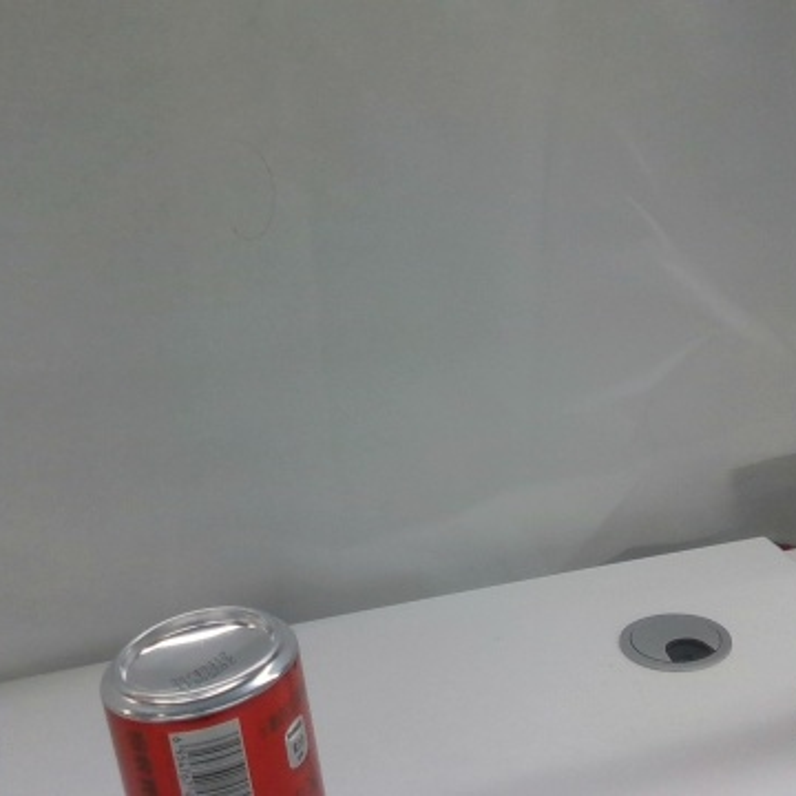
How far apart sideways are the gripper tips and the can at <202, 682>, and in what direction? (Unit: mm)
My estimate is 50 millimeters left.
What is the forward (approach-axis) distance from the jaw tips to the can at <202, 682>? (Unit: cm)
12.8 centimeters more.
